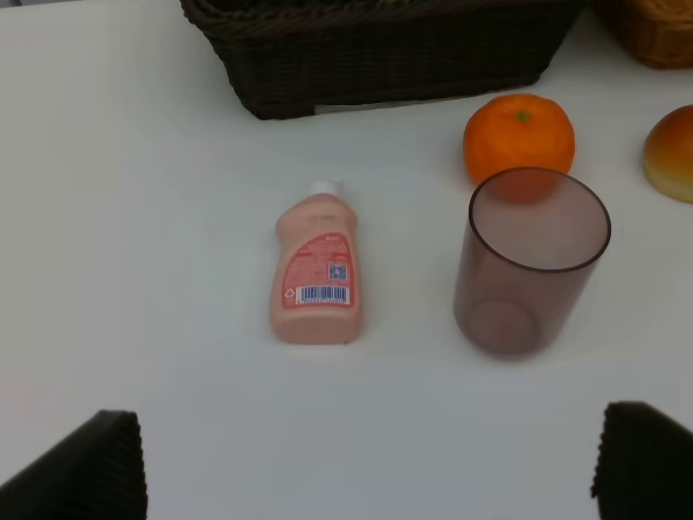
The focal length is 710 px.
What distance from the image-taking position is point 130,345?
41.6 centimetres

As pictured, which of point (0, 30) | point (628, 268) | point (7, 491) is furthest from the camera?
point (0, 30)

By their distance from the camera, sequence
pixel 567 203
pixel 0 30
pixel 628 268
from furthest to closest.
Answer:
1. pixel 0 30
2. pixel 628 268
3. pixel 567 203

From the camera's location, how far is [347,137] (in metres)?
0.524

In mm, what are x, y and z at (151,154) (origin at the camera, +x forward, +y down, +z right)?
(508, -75, -139)

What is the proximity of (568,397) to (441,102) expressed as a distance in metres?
0.254

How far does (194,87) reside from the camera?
552 millimetres

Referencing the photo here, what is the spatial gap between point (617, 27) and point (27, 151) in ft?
1.547

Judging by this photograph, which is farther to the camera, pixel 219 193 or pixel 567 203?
pixel 219 193

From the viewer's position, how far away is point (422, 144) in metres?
0.521

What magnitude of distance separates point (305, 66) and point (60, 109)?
0.629ft

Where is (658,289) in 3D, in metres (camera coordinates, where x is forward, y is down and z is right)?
(0.447, 0.018, 0.195)

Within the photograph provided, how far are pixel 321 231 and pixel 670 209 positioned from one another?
0.242 meters

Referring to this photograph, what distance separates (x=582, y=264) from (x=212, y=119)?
0.307m

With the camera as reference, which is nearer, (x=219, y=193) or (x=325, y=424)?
(x=325, y=424)

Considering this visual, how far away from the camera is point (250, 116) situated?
1.752 feet

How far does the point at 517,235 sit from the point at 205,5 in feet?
0.813

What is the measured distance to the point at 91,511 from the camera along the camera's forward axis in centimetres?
10.1

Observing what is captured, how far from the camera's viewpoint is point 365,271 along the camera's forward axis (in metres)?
0.451

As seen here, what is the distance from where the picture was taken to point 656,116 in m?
0.543

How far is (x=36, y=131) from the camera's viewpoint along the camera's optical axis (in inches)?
20.42

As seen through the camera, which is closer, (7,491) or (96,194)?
(7,491)

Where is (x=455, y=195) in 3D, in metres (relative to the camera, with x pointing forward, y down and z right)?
(0.492, -0.045, 0.076)
